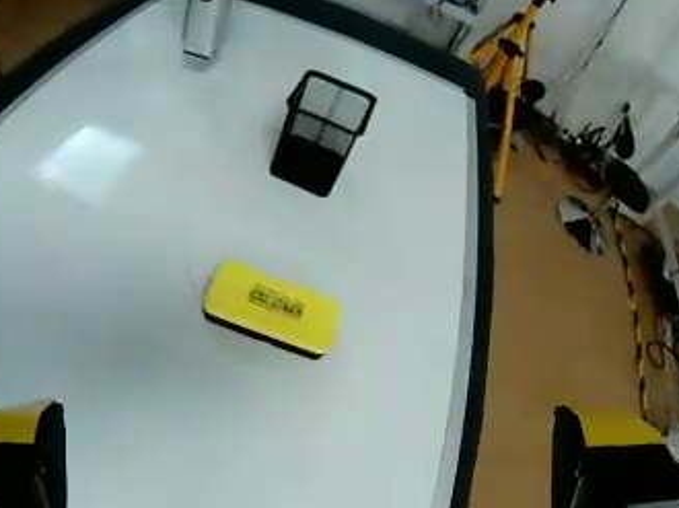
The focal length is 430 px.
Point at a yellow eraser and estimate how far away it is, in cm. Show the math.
Pixel: (287, 315)
Endpoints: (209, 285), (337, 333)
Size in the image = sqrt((337 - 209)^2 + (333 - 285)^2) = 137 px
Physical size: about 11.0 cm
Depth = focal length * physical size / size in the image = 430 * 11.0 / 137 = 34.5 cm
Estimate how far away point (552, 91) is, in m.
2.337
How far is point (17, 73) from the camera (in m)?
0.464
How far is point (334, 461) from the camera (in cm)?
30.3
